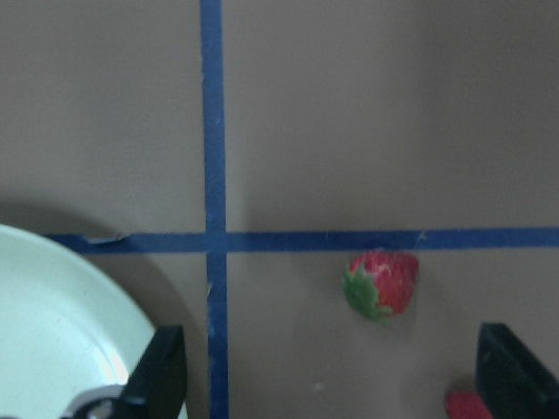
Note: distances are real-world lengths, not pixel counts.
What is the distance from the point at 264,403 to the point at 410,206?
121mm

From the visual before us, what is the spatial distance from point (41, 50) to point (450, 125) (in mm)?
190

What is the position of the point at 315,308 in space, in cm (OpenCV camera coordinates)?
(1.7, 4.8, 23.6)

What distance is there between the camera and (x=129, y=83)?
0.745 ft

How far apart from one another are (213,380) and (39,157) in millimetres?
135

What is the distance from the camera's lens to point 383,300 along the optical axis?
0.20m

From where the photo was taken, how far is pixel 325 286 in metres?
0.23

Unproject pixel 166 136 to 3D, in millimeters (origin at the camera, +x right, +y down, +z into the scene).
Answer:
(-52, -34, 229)

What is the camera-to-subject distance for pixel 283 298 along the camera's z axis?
0.24 m

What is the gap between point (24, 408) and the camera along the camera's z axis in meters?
0.24

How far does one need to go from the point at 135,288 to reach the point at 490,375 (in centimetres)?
16.5

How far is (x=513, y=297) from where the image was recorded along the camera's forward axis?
23.3 cm

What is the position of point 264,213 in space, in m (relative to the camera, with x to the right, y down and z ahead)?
(-0.007, 0.002, 0.232)

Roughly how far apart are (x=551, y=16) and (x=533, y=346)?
15.6 cm

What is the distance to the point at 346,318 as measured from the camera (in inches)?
9.29

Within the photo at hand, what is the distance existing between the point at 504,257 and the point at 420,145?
0.07 meters

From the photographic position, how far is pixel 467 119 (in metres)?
0.23

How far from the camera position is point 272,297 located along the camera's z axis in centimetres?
23.6
